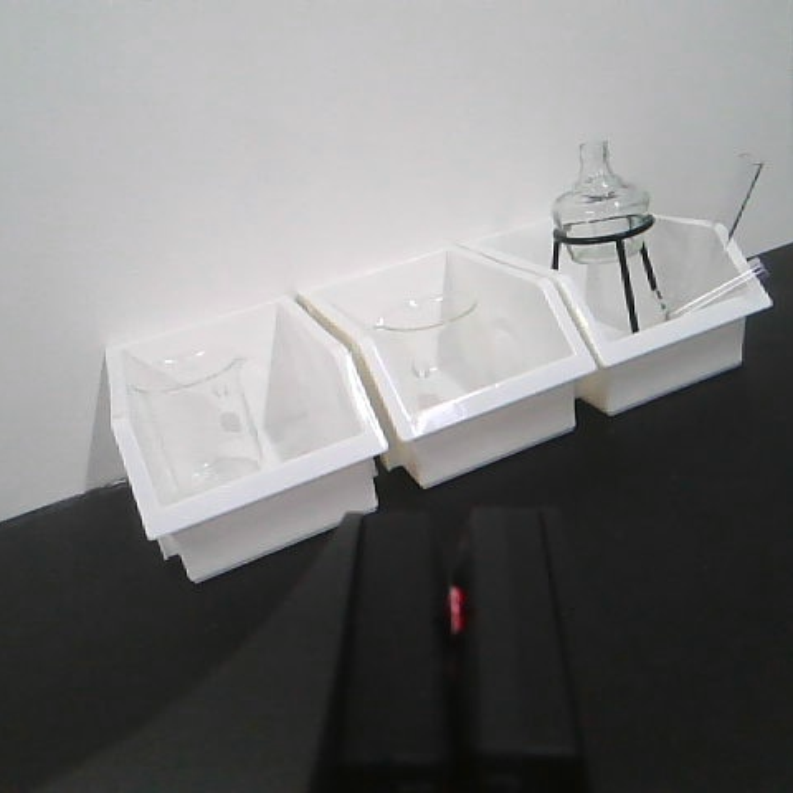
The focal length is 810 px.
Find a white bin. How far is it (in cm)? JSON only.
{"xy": [306, 400], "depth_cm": 62.1}
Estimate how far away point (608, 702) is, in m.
0.081
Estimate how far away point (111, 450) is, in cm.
67.9
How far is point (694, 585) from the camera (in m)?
0.428
